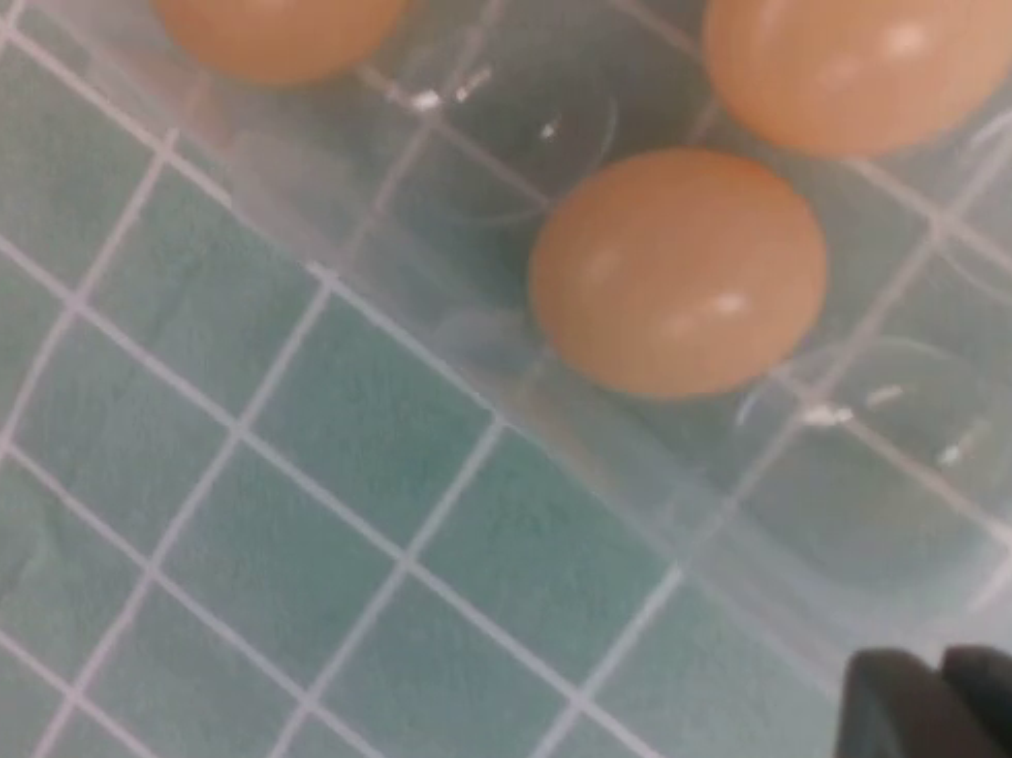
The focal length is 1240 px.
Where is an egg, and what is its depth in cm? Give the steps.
Location: (680, 265)
Endpoints: (529, 273), (827, 273)
Size in pixels = 827 − 529 = 298 px
Actual size ≈ 5.2 cm
Depth = focal length × actual size / size in pixels = 1240 × 5.2 / 298 = 21.6 cm
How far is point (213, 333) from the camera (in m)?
0.28
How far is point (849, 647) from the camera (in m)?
0.25
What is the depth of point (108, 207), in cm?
28.7
